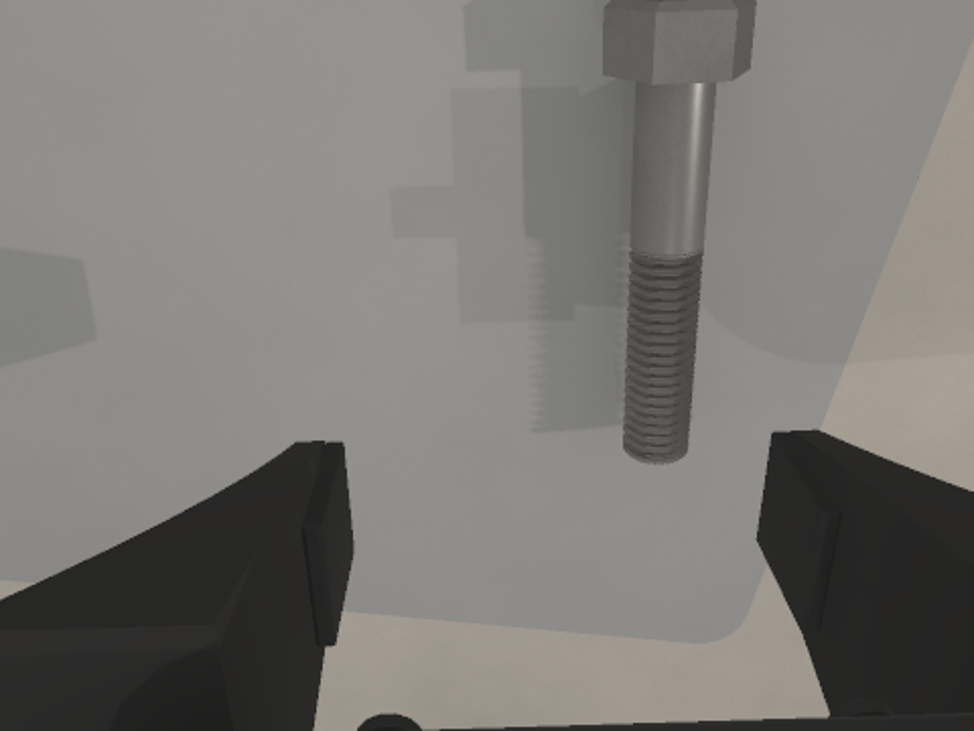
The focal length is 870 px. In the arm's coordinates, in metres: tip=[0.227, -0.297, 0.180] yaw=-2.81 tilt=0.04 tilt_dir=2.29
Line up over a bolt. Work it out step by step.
Bolt: at (668, 195)
Going straight down, the gripper lands at: (515, 254)
Offset right in the picture ≈ 0.029 m
Offset up in the picture ≈ 0.020 m
Picture right, in the arm's axes = (cos(yaw), sin(yaw)) = (cos(-2.81), sin(-2.81)) = (-0.946, -0.326)
Picture up, in the arm's axes = (-sin(yaw), cos(yaw)) = (0.326, -0.946)
Move = offset right × picture right + offset up × picture up = 0.029 × (-0.946, -0.326) + 0.020 × (0.326, -0.946) = (-0.021, -0.028) m
Goal = tip + move = (0.227, -0.297) + (-0.021, -0.028) = (0.206, -0.325) m
Length of the move = √((-0.021)² + (-0.028)²) = 0.035 m
Lined up to begin with (within 0.02 m)? 0.035 ≥ 0.02, so no
